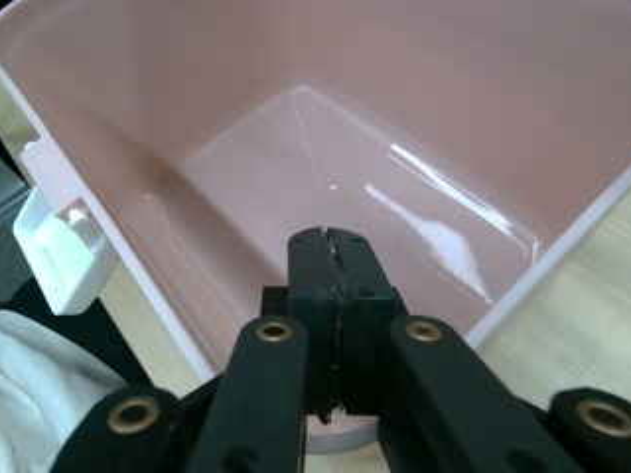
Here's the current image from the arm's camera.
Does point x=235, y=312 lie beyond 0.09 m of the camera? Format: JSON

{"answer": true}

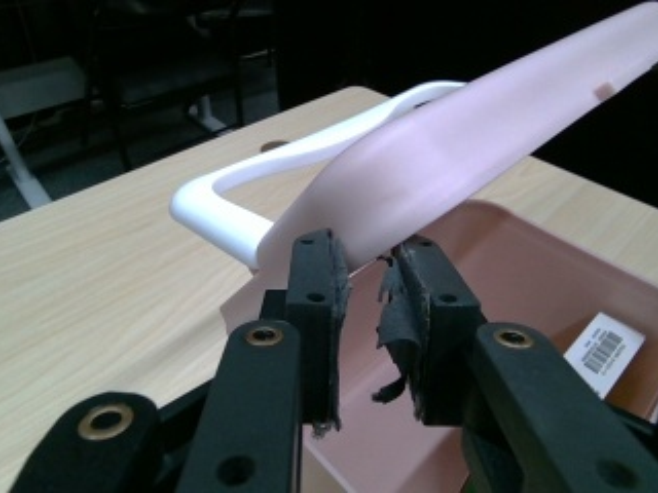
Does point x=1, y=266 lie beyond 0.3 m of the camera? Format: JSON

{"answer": true}

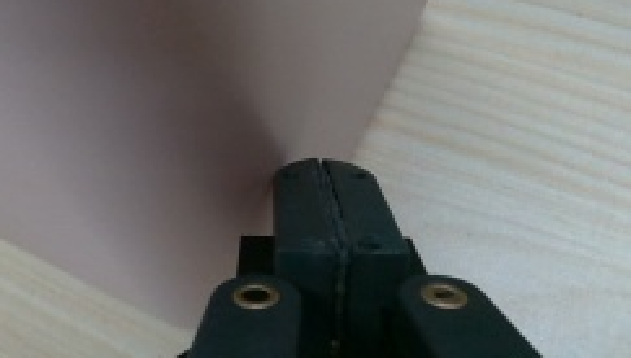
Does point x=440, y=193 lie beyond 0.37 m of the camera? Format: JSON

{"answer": false}

